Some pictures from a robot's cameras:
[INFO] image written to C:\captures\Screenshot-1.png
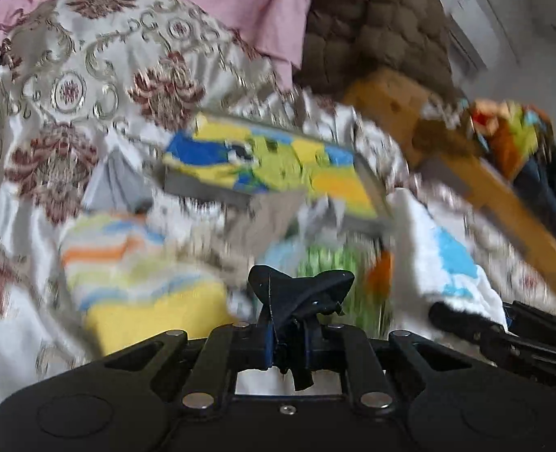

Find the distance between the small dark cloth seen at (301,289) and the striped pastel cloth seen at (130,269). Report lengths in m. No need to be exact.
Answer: Approximately 0.12 m
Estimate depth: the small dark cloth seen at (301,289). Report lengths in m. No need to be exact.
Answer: Approximately 0.13 m
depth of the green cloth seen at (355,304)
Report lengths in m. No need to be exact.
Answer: Approximately 0.29 m
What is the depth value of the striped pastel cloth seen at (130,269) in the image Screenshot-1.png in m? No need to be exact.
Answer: Approximately 0.19 m
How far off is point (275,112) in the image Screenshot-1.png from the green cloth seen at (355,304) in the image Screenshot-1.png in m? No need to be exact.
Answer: Approximately 0.48 m
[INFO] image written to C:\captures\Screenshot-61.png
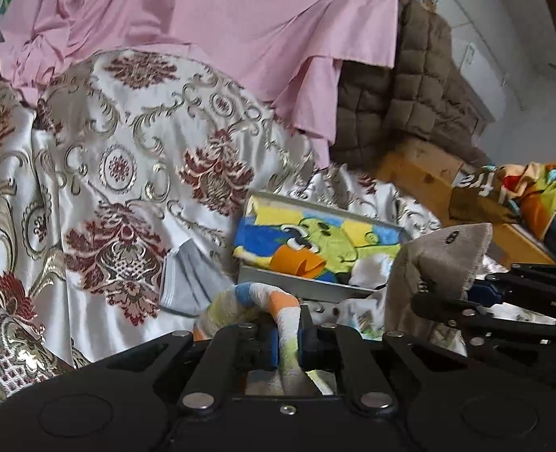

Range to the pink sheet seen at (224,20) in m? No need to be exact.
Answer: Approximately 0.81 m
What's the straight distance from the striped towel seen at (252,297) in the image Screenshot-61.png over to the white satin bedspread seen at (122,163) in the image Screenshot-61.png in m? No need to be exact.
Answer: Approximately 0.38 m
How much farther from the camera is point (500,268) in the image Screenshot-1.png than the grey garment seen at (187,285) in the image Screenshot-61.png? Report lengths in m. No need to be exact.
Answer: 0.08 m
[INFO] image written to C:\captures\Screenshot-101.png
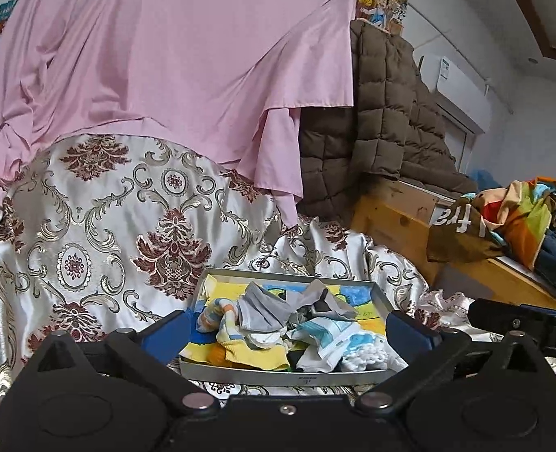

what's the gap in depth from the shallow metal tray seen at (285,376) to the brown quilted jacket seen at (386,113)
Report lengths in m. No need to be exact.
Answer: Approximately 0.37 m
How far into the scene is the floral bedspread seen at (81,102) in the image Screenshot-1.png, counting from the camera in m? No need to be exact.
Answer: Approximately 0.38 m
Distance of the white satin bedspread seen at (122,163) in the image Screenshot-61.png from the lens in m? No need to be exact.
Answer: Approximately 0.42 m
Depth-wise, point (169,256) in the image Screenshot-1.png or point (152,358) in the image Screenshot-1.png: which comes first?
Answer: Point (152,358) in the image Screenshot-1.png
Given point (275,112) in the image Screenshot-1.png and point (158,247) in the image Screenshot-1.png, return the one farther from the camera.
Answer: Point (275,112) in the image Screenshot-1.png
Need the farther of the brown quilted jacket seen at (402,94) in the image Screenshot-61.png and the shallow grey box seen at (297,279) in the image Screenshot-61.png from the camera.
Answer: The brown quilted jacket
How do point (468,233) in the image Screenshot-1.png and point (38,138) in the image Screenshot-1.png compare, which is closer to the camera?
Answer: Point (38,138) in the image Screenshot-1.png
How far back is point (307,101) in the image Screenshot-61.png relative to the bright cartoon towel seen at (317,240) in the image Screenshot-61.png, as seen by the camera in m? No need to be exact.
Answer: Approximately 0.25 m
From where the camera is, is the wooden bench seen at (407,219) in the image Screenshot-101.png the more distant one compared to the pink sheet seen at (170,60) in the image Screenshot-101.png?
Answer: No
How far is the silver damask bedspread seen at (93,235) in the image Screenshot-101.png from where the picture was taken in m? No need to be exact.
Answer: Approximately 0.46 m
